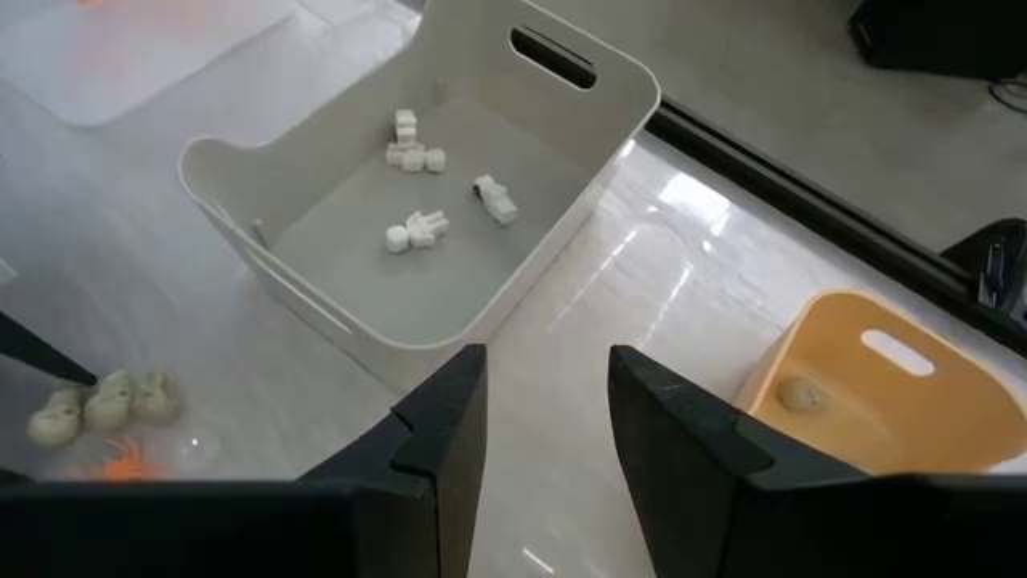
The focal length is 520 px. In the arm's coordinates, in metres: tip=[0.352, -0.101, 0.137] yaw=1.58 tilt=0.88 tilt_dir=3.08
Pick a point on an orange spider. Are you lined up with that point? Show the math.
Orange spider: pixel (130, 468)
Going straight down, the gripper lands at: (508, 486)
Error right in the picture ≈ -0.159 m
Error up in the picture ≈ 0.003 m
Picture right, in the arm's axes = (cos(yaw), sin(yaw)) = (cos(1.58), sin(1.58)) = (-0.009, 1.000)
Picture up, in the arm's axes = (-sin(yaw), cos(yaw)) = (-1.000, -0.009)
Move = error right × picture right + error up × picture up = -0.159 × (-0.009, 1.000) + 0.003 × (-1.000, -0.009) = (-0.002, -0.159) m
Goal = tip + move = (0.352, -0.101) + (-0.002, -0.159) = (0.350, -0.260) m
Length of the move = √((-0.002)² + (-0.159)²) = 0.159 m
Lined up (within 0.02 m)? 0.159 ≥ 0.02, so no
